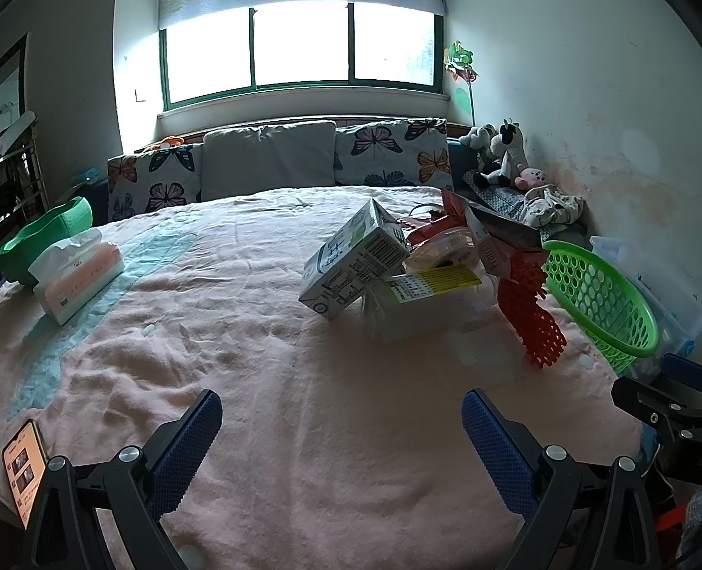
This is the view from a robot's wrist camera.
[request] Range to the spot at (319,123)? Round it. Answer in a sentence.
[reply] The spot at (319,123) appears at a camera distance of 114 centimetres.
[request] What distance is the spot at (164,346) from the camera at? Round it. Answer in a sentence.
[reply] The camera sees the spot at (164,346) at a depth of 25 centimetres.
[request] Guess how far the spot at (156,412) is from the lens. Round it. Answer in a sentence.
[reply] Relative to the camera, the spot at (156,412) sits at a depth of 19 centimetres.
